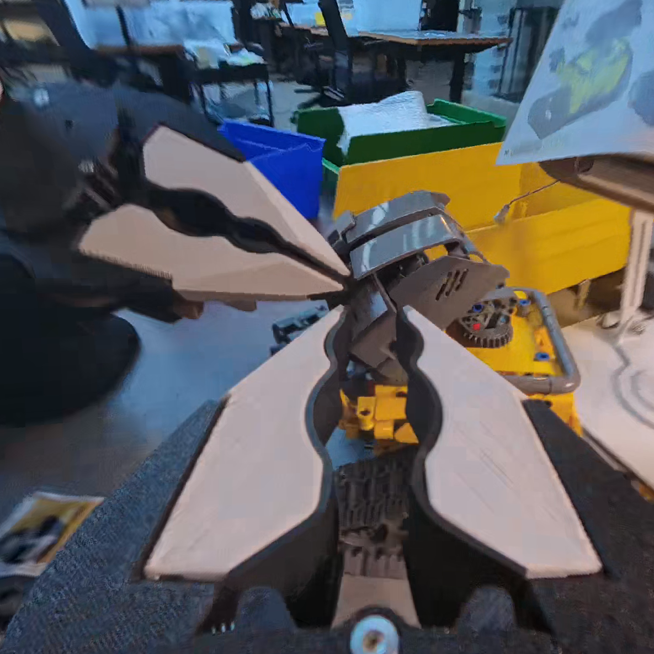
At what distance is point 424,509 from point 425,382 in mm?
35

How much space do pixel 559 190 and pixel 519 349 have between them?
0.444 m

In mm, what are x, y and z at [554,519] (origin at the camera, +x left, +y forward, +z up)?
(-36, 64, -30)

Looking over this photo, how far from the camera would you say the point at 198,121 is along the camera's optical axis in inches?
7.80

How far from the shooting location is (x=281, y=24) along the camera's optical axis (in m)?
5.145

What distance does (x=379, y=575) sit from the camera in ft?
0.748

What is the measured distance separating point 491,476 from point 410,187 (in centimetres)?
51.6

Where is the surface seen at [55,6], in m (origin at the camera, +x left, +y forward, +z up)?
(1.770, 3.389, 2.126)

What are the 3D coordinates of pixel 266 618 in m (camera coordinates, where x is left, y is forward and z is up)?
(0.007, 0.056, -0.037)

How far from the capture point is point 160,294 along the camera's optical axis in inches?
7.16

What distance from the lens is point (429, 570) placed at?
0.072 m

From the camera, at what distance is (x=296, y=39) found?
14.397ft

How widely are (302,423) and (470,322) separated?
135mm

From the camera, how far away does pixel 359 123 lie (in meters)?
0.734

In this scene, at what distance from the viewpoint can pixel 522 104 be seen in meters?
0.305

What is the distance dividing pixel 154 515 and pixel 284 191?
1.862 feet

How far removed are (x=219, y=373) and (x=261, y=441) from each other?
30.6 centimetres

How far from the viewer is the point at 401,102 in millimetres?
752
